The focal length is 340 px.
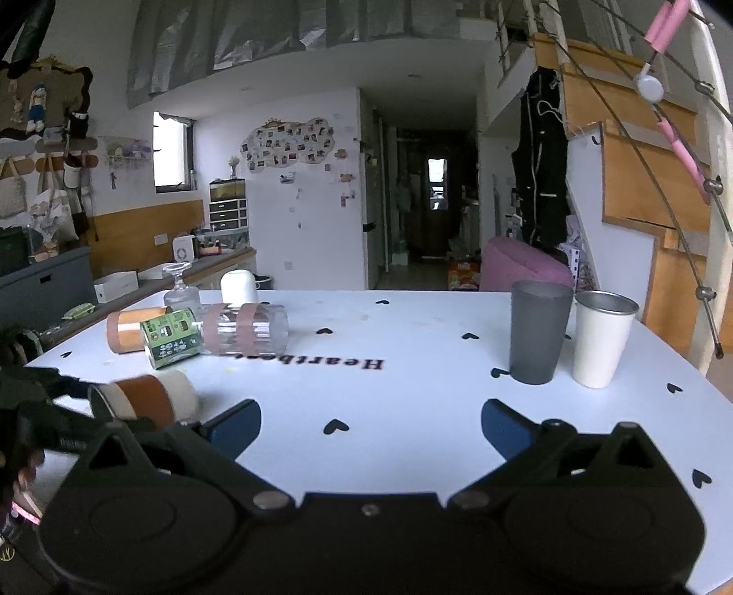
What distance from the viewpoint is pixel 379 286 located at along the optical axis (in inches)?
136.26

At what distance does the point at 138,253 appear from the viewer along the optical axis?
7.206ft

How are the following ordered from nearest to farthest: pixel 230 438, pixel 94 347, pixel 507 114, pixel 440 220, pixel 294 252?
1. pixel 230 438
2. pixel 94 347
3. pixel 507 114
4. pixel 294 252
5. pixel 440 220

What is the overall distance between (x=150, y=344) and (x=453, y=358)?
40.9 cm

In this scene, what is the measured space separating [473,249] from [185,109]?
311.9 cm

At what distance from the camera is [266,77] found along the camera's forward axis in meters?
1.948

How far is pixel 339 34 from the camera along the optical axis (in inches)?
58.25

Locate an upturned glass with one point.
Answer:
(181, 291)

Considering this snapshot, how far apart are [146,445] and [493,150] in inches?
112.89

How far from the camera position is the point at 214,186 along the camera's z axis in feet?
9.060

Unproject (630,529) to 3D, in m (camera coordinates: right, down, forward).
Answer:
(0.043, 0.035, 0.036)

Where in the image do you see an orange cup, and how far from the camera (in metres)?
(131, 330), 0.441 metres

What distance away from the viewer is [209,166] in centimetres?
284.6

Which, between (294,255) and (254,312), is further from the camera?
(294,255)

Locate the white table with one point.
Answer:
(412, 389)

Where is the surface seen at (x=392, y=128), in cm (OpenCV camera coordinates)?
(22.9, -241.4, 388.3)

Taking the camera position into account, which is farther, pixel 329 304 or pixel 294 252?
pixel 294 252

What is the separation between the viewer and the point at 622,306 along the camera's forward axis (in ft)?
1.066

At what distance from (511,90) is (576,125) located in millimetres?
746

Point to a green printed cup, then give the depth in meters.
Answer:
(172, 339), 0.411 meters

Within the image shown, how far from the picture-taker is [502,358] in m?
0.430
